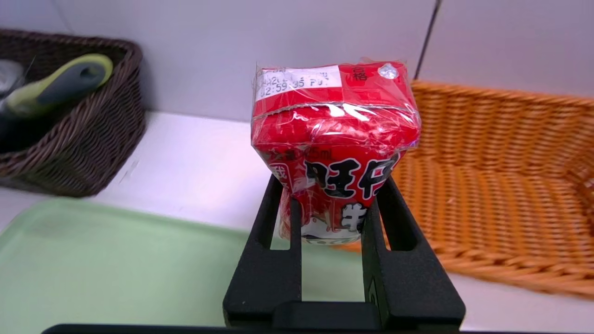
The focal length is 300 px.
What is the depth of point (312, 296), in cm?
26.0
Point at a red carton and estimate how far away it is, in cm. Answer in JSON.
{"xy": [334, 139], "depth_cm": 7.9}
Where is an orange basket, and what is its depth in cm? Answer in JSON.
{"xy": [500, 185], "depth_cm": 32.0}
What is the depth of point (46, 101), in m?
0.293
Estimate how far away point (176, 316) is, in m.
0.252
